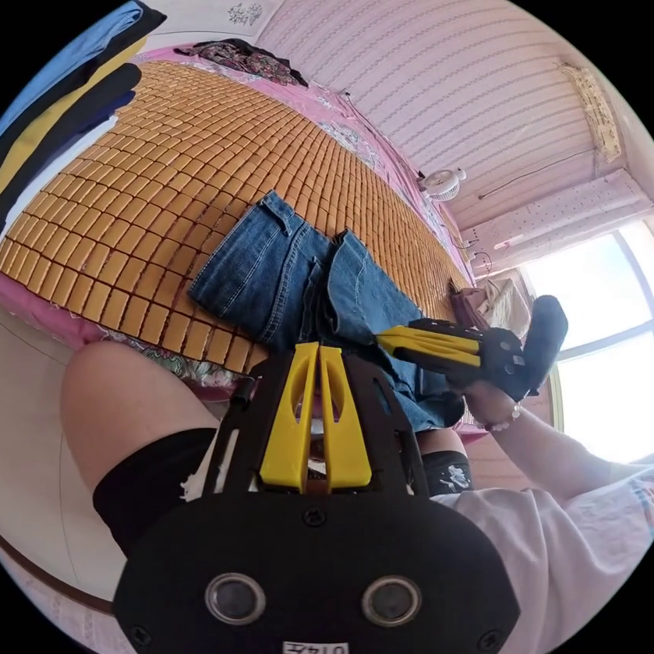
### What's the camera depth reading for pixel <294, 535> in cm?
approximately 3.7 cm

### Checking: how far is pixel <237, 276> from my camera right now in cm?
approximately 20.7 cm

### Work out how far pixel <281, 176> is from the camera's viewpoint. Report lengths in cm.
approximately 37.3 cm

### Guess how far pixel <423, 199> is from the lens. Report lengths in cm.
approximately 112.1 cm

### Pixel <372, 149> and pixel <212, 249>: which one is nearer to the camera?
pixel <212, 249>

